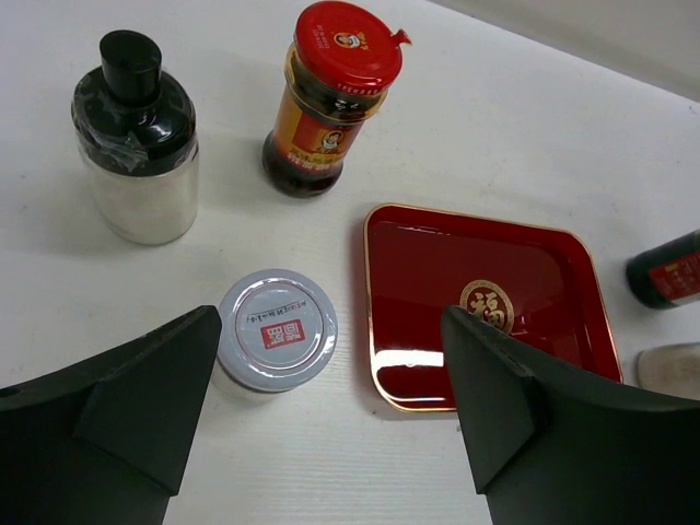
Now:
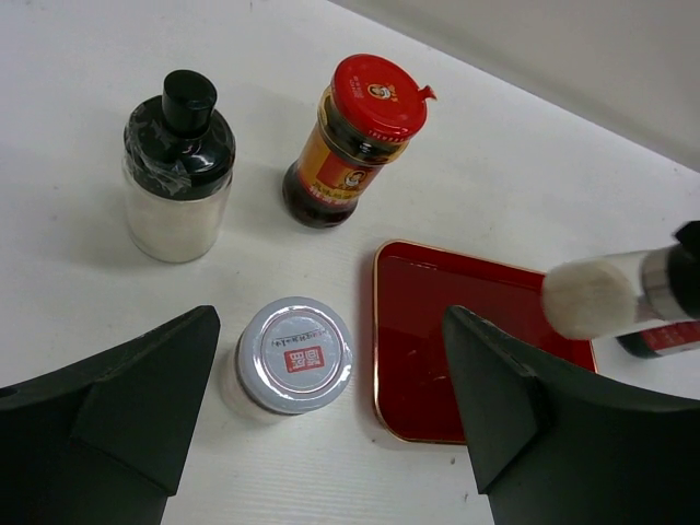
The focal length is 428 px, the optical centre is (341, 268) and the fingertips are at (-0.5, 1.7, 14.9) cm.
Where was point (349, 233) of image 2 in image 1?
[336, 200]
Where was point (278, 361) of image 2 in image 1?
[255, 338]
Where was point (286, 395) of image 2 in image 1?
[265, 372]
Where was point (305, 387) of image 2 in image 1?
[286, 363]
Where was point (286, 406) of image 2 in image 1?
[267, 384]
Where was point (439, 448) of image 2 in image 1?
[444, 416]
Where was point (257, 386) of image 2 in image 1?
[234, 365]
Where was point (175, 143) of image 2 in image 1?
[126, 114]
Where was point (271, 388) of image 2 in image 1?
[249, 367]
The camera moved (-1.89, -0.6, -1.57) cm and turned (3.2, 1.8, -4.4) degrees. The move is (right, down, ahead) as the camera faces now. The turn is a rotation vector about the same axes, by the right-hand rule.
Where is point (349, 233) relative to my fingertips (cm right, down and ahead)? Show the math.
Match in image 1: (336, 200)
Lens distortion: small
With the camera's turn undone = (336, 200) rotated by (-3.2, -1.8, 4.4) degrees = (327, 224)
Parallax in x = 327 − 349 = -22 px
Pixels from centre = 327 − 341 = -14 px
Depth = (focal length × move right − pixels from centre × move ahead) / parallax = (428 × (-1.89) − (-14) × (-1.57)) / (-22) = (-808.92 − 21.98) / (-22) = -830.9 / (-22) = 37.8 cm
Right of the camera = (x − centre x) × depth / focal length = (349 − 341) × 37.8 / 428 = 0.7 cm
Down from the camera = (y − centre y) × depth / focal length = (233 − 268) × 37.8 / 428 = -3.1 cm
From the fingertips = (right, down, depth) − fingertips = (0.7, -3.1, 37.8) − (-0.5, 1.7, 14.9) = (1.2, -4.8, 22.9) cm
Between the fingers? no
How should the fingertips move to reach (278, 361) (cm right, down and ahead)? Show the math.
Match in image 1: (255, 338)
Lens distortion: small
With the camera's turn undone = (255, 338) rotated by (-3.2, -1.8, 4.4) degrees = (234, 356)
Parallax in x = 234 − 278 = -44 px
Pixels from centre = 234 − 341 = -107 px
Depth = (focal length × move right − pixels from centre × move ahead) / parallax = (428 × (-1.89) − (-107) × (-1.57)) / (-44) = (-808.92 − 167.99) / (-44) = -976.91 / (-44) = 22.2 cm
Right of the camera = (x − centre x) × depth / focal length = (278 − 341) × 22.2 / 428 = -3.3 cm
Down from the camera = (y − centre y) × depth / focal length = (361 − 268) × 22.2 / 428 = 4.8 cm
From the fingertips = (right, down, depth) − fingertips = (-3.3, 4.8, 22.2) − (-0.5, 1.7, 14.9) = (-2.8, 3.1, 7.3) cm
Between the fingers? no
